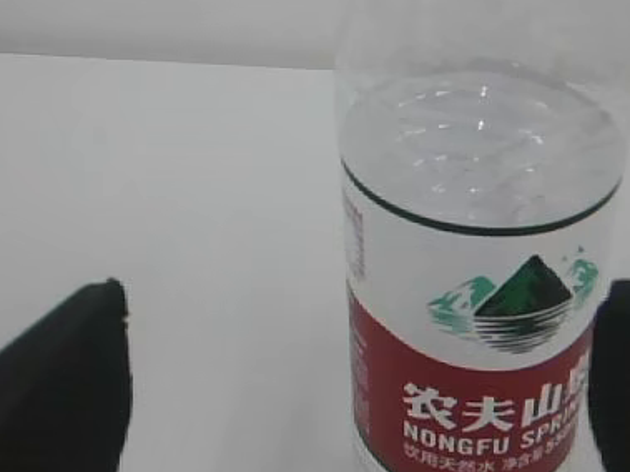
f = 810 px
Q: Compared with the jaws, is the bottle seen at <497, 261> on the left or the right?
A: Right, judging by the image.
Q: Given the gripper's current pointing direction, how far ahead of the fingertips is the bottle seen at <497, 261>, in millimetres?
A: Close to 36 millimetres.
